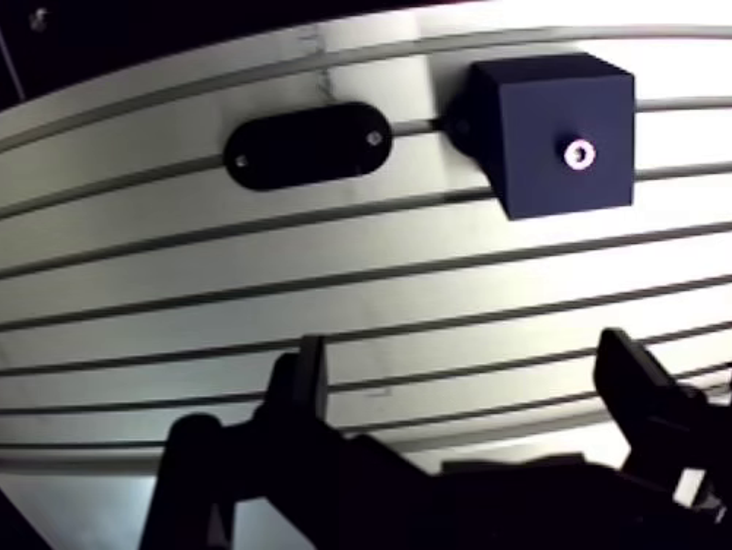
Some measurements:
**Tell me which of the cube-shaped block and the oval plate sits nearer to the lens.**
The cube-shaped block is closest.

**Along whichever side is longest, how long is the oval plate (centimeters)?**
It measures roughly 10.5cm.

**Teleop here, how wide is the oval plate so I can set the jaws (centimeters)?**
About 4.5cm, judging by the image.

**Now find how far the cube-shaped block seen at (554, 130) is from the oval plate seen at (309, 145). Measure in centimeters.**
approx 14.4cm

